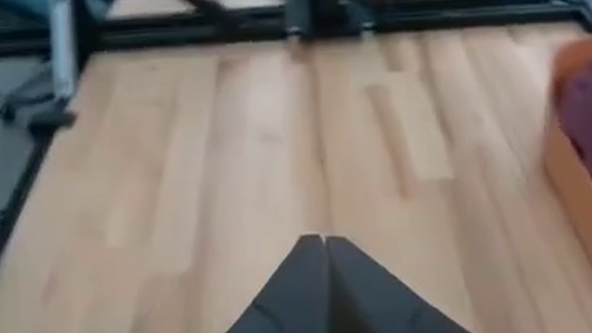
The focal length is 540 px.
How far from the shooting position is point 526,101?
0.676 metres

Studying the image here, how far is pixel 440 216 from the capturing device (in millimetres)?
548

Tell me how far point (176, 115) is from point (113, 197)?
0.504ft

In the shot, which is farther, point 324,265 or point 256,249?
point 256,249

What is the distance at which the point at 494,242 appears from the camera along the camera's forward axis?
1.709ft

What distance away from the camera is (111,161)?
2.064 ft

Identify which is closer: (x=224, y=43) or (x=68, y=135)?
(x=68, y=135)

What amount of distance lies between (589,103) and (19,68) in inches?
30.91

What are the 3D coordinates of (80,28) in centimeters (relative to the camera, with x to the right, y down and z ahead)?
(-32.3, -20.5, 79.1)

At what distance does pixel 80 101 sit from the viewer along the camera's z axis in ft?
2.376

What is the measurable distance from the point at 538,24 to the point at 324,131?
0.401m

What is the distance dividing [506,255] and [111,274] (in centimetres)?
37.5

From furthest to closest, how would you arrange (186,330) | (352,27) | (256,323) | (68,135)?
(352,27) > (68,135) > (186,330) > (256,323)

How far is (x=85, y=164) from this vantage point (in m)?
0.629

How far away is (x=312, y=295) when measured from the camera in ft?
0.253

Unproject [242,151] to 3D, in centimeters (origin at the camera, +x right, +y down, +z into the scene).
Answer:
(-6.3, -1.7, 63.3)

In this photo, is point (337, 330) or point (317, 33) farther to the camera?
point (317, 33)

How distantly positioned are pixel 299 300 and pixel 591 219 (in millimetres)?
476

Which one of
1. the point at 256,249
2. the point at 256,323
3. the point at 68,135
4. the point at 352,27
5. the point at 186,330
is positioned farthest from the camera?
the point at 352,27

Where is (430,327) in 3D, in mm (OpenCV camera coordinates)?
(17, 21, 69)

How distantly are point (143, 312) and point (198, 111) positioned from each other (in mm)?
293

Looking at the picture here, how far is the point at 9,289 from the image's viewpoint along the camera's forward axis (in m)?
0.504

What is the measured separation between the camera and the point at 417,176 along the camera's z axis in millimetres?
590
